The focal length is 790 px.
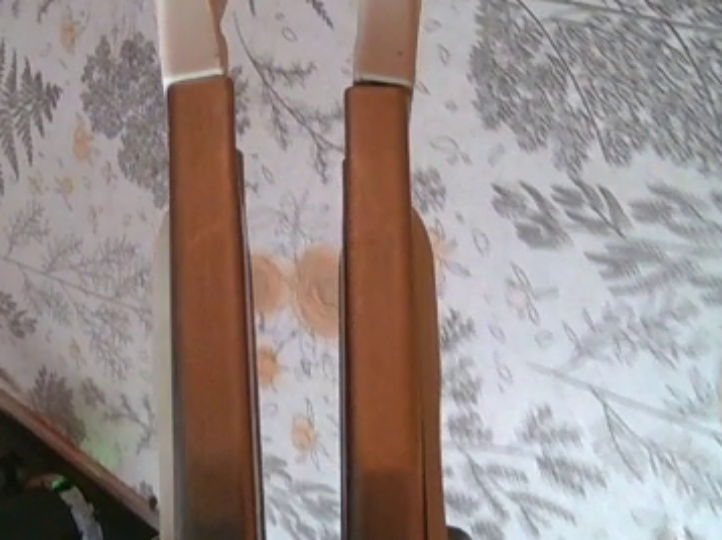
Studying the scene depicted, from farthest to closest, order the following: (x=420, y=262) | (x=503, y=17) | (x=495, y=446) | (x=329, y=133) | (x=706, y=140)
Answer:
(x=329, y=133)
(x=495, y=446)
(x=503, y=17)
(x=706, y=140)
(x=420, y=262)

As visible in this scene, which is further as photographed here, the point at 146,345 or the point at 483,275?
the point at 146,345

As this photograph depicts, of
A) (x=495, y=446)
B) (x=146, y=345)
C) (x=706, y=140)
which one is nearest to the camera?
(x=706, y=140)

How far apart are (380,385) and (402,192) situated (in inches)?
0.80

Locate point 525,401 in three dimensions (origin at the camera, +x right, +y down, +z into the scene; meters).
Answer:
(0.060, 0.049, 0.292)

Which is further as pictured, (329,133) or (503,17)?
(329,133)

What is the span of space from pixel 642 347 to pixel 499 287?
53mm

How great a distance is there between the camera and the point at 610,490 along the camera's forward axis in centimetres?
27.8

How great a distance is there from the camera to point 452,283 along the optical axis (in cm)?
30.3

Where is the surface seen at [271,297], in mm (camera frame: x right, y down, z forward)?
(-41, 13, 355)

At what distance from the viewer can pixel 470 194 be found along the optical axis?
0.967 ft

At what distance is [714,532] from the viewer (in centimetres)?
26.0

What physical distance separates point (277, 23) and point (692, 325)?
20.2 centimetres

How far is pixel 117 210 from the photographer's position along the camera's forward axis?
0.41 meters

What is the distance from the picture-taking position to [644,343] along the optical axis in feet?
0.87

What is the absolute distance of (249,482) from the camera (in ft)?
0.25

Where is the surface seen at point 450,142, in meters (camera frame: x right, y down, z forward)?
(0.032, -0.047, 0.297)

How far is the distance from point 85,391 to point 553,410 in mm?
280

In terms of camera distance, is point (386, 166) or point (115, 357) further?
point (115, 357)

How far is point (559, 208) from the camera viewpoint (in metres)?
0.28

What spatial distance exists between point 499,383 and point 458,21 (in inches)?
5.23

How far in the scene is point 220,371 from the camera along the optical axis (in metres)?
0.08

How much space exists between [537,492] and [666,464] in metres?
0.05
